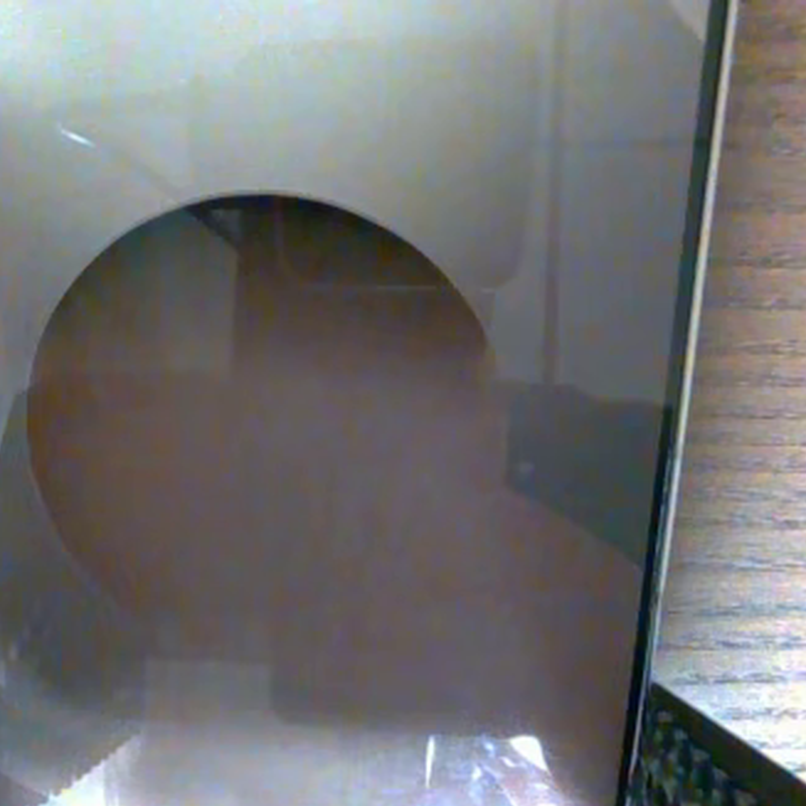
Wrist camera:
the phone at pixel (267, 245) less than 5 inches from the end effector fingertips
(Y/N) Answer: Y
